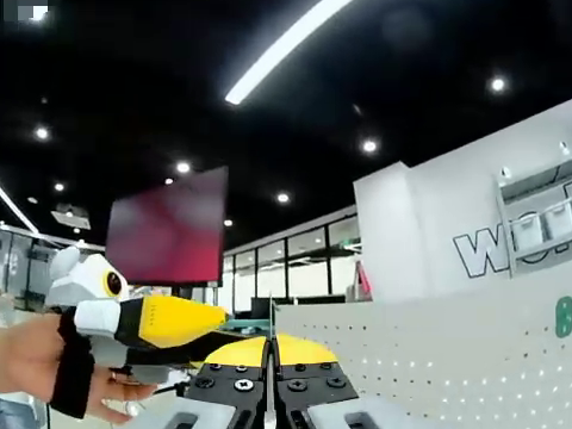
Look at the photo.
Operator: Which one is deeper in the image, pixel (246, 179) or pixel (386, 241)?
A) pixel (386, 241) B) pixel (246, 179)
Robot: B) pixel (246, 179)
Operator: How far is pixel (405, 256) from me, looking through this camera?
A) 2.36 m B) 1.09 m
Robot: A) 2.36 m
Operator: Range to pixel (265, 259)?
A) 1.24 m B) 2.62 m C) 5.51 m D) 11.58 m
Robot: C) 5.51 m
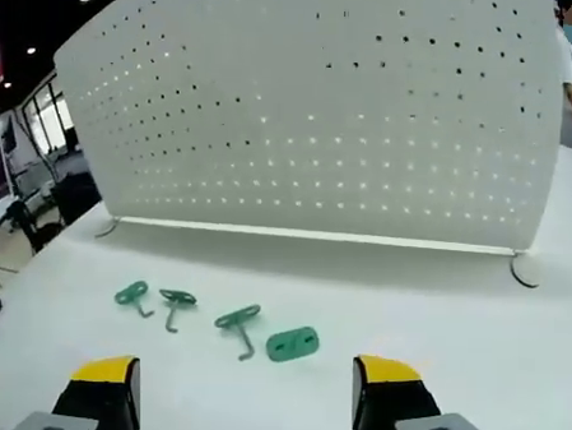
Operator: Which one is deeper in the image, pixel (407, 308) or pixel (92, 184)?
A) pixel (92, 184) B) pixel (407, 308)
Robot: A) pixel (92, 184)
Operator: How far is pixel (163, 27) from me, looking through this camera?
A) 0.24 m B) 0.38 m
Robot: A) 0.24 m
Operator: Range to pixel (393, 333)?
A) 0.21 m B) 0.15 m
Robot: A) 0.21 m
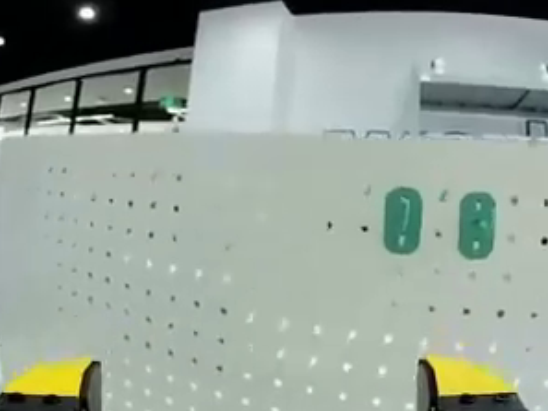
Operator: Which one is deeper in the image, pixel (168, 246) or pixel (316, 410)?
A) pixel (168, 246) B) pixel (316, 410)
Robot: A) pixel (168, 246)
Operator: How far is pixel (255, 78) from me, looking through this camera?
A) 2.64 m B) 4.34 m
Robot: A) 2.64 m
Operator: Range to pixel (142, 58)?
A) 1.90 m B) 0.92 m C) 3.97 m
Robot: C) 3.97 m
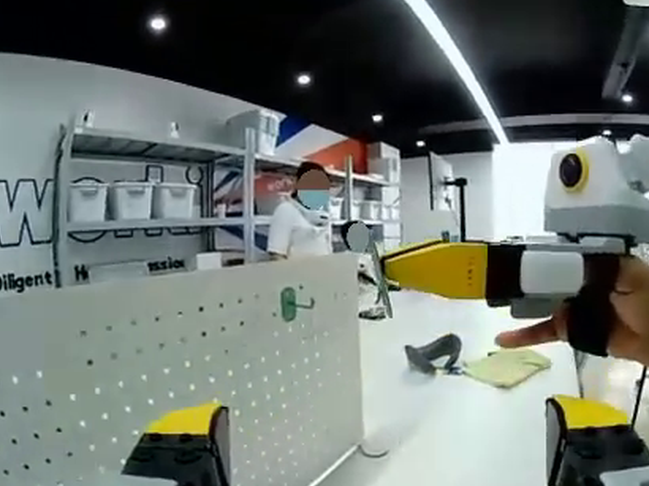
Operator: Which one is deeper in the image, pixel (551, 293) or pixel (548, 8)?
A) pixel (548, 8) B) pixel (551, 293)
Robot: A) pixel (548, 8)
Operator: How far is pixel (117, 121) from me, looking through this camera?
A) 2.24 m B) 4.00 m
Robot: A) 2.24 m
Operator: Range to pixel (632, 81)?
A) 5.05 m B) 1.19 m C) 10.42 m D) 2.45 m
Robot: D) 2.45 m
